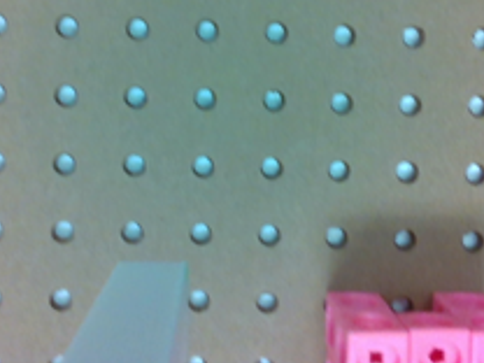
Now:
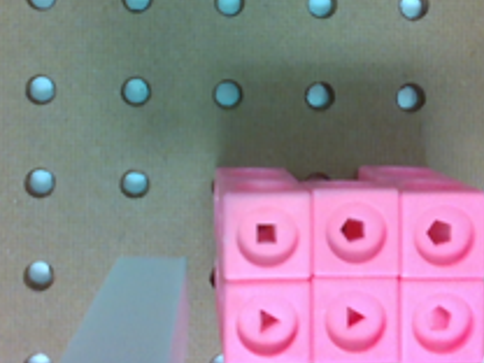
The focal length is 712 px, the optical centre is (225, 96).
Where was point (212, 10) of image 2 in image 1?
[326, 176]
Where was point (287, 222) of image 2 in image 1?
[391, 350]
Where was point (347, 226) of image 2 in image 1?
[433, 354]
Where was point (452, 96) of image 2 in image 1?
out of view
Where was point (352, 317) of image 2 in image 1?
out of view
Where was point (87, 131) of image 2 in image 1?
[233, 263]
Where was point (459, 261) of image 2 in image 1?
out of view
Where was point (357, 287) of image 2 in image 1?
out of view
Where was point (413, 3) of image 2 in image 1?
[475, 170]
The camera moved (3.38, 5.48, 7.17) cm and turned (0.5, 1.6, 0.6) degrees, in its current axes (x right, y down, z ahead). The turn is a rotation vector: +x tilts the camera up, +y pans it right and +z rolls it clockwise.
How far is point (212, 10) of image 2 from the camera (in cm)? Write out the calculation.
In image 1: (326, 176)
Lens distortion: small
With the camera's turn undone = (326, 176) rotated by (-0.5, -1.6, -0.6) degrees = (307, 181)
Parallax in y = 181 - 10 = 171 px
Pixels from centre = 181 - 96 = 85 px
Depth = (focal length × move down - pixels from centre × move ahead) / parallax = (712 × 5.48 - 85 × 7.17) / 171 = (3901.76 - 609.45) / 171 = 3292.31 / 171 = 19.3 cm
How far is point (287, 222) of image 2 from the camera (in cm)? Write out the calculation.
In image 1: (391, 350)
Lens distortion: small
With the camera's turn undone = (391, 350) rotated by (-0.5, -1.6, -0.6) degrees = (373, 354)
Parallax in y = 354 - 222 = 132 px
Pixels from centre = 354 - 96 = 258 px
Depth = (focal length × move down - pixels from centre × move ahead) / parallax = (712 × 5.48 - 258 × 7.17) / 132 = (3901.76 - 1849.86) / 132 = 2051.9 / 132 = 15.5 cm
